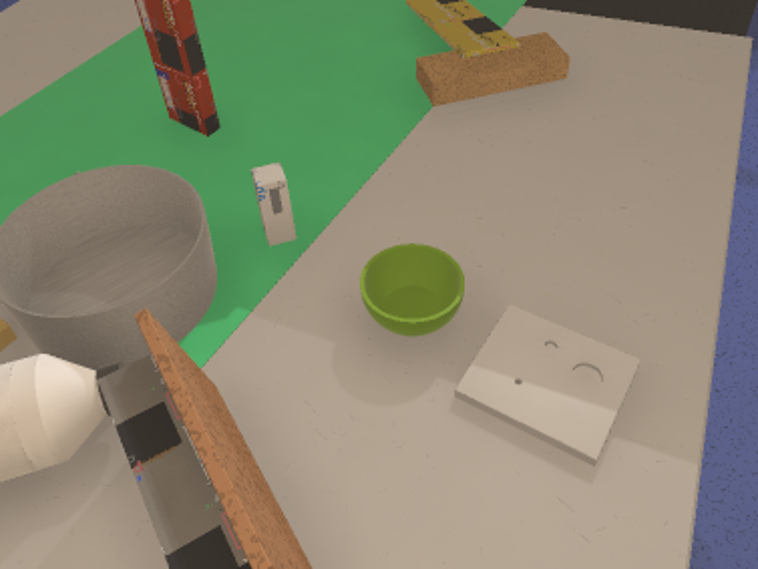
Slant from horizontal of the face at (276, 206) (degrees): 90
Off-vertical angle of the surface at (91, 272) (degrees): 90
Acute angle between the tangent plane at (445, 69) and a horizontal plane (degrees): 0
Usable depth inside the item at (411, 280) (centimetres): 2.9
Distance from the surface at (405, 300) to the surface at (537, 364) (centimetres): 10.1
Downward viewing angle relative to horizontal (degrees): 49
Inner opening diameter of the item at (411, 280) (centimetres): 6.4
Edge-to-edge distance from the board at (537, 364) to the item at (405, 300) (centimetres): 2.5
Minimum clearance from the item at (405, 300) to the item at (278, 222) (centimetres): 7.8
